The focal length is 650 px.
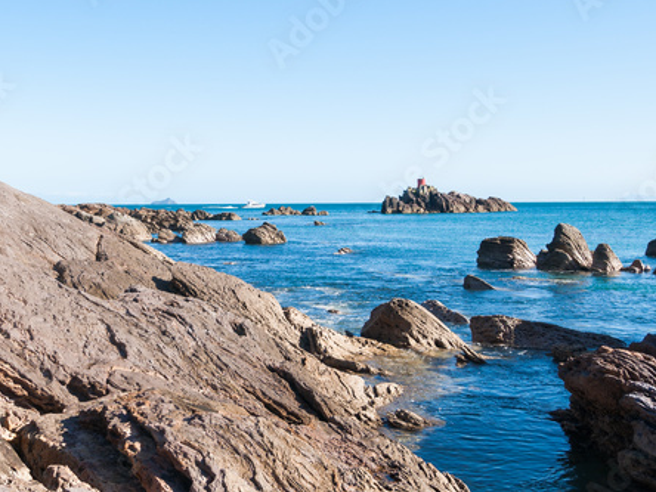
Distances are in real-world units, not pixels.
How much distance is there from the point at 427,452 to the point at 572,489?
321 centimetres

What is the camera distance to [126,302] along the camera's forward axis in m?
12.0

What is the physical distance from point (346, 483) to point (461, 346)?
1893cm

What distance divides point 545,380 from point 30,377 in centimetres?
1841

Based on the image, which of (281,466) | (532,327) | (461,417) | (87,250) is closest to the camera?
(281,466)

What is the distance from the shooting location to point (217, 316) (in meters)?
13.0

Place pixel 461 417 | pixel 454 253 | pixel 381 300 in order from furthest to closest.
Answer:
pixel 454 253 → pixel 381 300 → pixel 461 417

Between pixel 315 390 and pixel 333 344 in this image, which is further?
pixel 333 344

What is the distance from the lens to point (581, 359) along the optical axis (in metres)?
17.4

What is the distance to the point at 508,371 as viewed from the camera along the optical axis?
24.3m

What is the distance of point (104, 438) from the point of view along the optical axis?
8457 millimetres

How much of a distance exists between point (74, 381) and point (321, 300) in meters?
29.2

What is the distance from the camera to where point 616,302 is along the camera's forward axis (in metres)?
41.8

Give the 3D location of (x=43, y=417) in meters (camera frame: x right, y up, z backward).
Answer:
(-3.99, -2.39, -8.76)

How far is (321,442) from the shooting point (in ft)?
31.7

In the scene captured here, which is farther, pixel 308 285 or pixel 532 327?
pixel 308 285

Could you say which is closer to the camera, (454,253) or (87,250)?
(87,250)

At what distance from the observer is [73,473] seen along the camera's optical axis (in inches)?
304

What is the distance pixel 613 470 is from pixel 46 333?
12.3 meters

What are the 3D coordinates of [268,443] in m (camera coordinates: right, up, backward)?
(-0.80, -2.48, -8.26)

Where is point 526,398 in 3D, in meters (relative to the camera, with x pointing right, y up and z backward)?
(6.01, -4.71, -21.35)

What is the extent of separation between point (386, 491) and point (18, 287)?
22.1ft

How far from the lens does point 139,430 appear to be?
8.26 m
